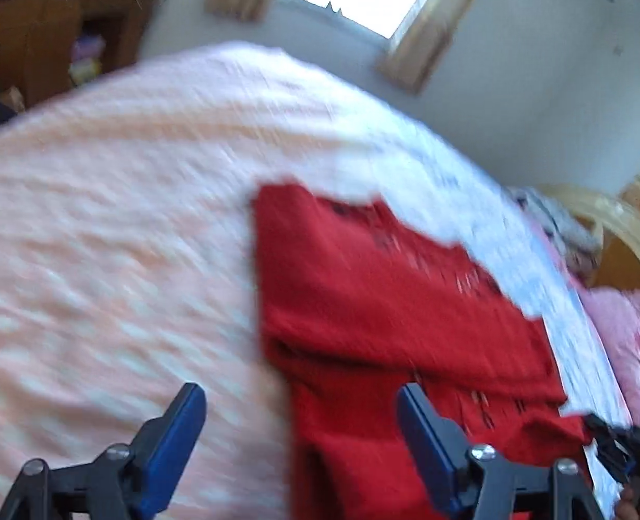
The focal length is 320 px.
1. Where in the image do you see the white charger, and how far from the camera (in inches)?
I don't see the white charger anywhere in the frame.
